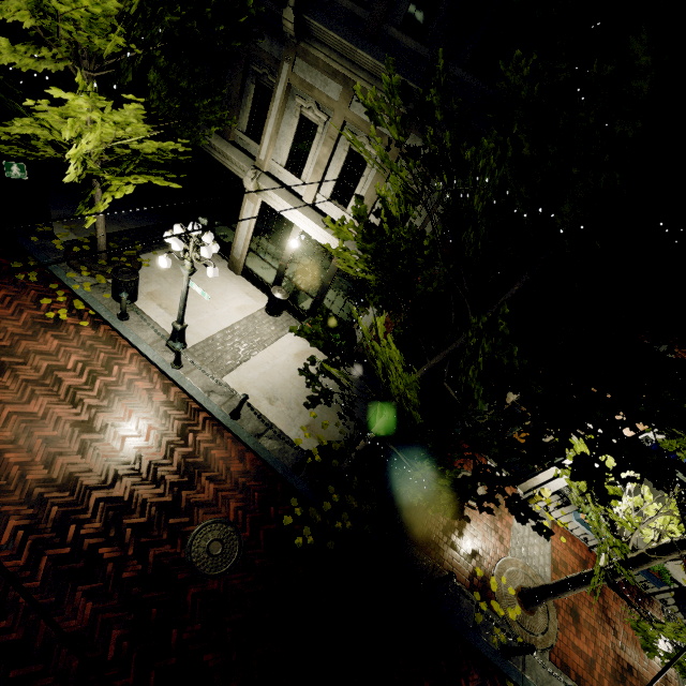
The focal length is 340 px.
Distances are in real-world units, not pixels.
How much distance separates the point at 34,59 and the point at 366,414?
10051mm

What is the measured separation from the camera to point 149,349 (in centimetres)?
868

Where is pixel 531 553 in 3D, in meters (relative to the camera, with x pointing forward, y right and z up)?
(9.38, 5.15, -5.76)

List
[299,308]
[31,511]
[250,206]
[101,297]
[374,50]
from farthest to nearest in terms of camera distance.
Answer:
[299,308] → [250,206] → [101,297] → [374,50] → [31,511]

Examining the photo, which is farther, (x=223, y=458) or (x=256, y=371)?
(x=256, y=371)

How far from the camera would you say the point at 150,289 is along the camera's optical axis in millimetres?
10031

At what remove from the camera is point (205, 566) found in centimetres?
632

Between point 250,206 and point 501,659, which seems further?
point 250,206

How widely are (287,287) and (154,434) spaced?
600 cm

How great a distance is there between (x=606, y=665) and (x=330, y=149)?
14146mm

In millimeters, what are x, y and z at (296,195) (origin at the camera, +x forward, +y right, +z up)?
(9586, -1303, 4119)

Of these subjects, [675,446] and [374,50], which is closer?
[675,446]

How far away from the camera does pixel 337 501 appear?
26.3 feet

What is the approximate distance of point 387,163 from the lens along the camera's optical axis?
3811mm

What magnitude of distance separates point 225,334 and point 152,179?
4.48m

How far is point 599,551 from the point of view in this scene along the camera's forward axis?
562 cm

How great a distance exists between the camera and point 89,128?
611cm

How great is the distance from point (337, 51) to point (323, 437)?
9.03 m

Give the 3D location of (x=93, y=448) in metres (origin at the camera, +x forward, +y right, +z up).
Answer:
(6.86, -4.98, -2.11)

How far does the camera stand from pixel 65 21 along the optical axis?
5.28m

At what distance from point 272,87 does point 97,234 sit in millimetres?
6180

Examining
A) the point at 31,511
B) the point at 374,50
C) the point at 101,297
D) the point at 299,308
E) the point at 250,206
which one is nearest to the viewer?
the point at 31,511

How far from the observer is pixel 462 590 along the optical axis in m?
7.90
